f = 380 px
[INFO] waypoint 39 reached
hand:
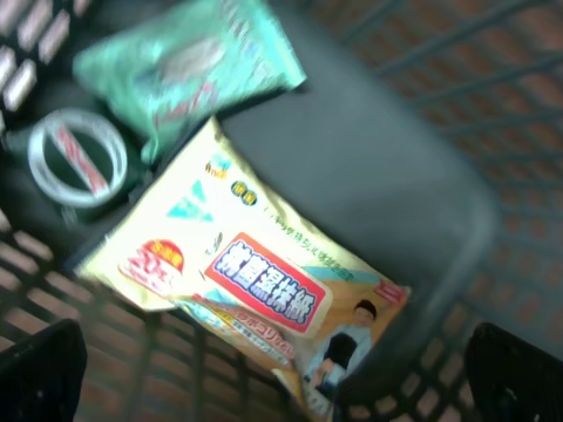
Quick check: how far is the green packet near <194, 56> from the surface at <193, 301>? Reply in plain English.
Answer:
My estimate is 6.2 inches.
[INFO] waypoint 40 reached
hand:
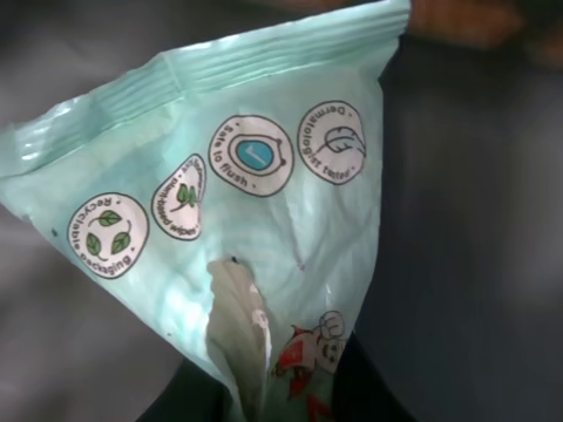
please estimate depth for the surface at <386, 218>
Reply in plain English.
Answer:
The camera is 4.3 inches from the surface at <386, 218>.
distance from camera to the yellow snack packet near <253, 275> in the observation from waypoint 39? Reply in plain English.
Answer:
Around 10.4 inches.
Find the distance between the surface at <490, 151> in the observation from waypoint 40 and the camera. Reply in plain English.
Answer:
Depth: 4.4 inches.
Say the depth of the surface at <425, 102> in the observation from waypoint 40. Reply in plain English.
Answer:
Approximately 4.3 inches.
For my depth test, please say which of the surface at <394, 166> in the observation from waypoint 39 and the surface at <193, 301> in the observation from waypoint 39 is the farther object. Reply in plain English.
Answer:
My answer is the surface at <394, 166> in the observation from waypoint 39.
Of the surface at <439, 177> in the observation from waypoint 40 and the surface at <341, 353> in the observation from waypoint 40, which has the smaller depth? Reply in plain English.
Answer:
That's the surface at <341, 353> in the observation from waypoint 40.
